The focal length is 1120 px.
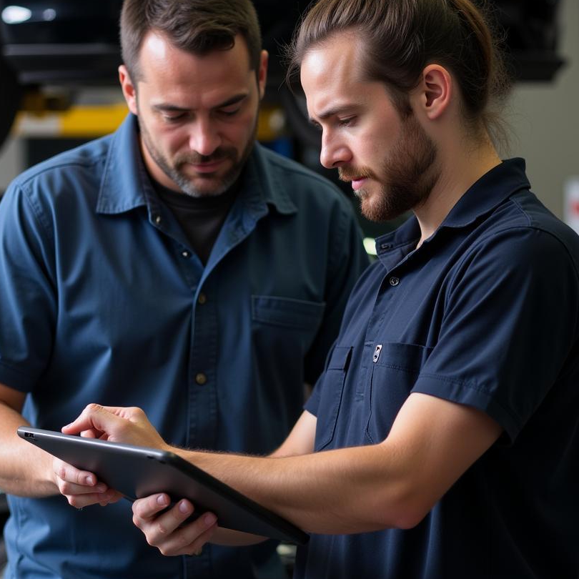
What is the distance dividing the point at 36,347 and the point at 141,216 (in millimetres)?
267

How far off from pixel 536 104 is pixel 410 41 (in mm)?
9851

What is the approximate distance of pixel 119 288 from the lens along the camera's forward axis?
1.71m

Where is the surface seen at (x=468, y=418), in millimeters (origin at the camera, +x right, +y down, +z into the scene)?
(185, 133, 1164)

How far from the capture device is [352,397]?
1.36 metres

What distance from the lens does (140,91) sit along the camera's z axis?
1.76 metres

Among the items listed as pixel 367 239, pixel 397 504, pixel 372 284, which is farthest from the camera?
pixel 367 239

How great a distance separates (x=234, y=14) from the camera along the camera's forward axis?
1722mm

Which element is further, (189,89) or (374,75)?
(189,89)

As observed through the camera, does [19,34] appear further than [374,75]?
Yes

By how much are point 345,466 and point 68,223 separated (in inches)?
29.1

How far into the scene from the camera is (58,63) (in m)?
3.25

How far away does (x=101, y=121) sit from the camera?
557cm

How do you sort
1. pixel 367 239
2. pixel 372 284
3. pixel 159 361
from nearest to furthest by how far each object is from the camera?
1. pixel 372 284
2. pixel 159 361
3. pixel 367 239

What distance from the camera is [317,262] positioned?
73.2 inches

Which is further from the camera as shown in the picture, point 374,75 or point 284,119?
point 284,119

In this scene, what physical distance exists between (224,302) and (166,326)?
104 mm

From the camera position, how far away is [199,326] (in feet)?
5.68

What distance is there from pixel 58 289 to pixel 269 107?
293 cm

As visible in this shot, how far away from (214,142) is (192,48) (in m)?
0.14

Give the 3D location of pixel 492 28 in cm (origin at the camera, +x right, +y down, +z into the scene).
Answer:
(26, -33, 141)

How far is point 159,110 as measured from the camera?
5.63ft

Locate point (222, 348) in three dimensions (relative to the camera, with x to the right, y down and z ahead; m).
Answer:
(-0.10, 0.09, 1.75)
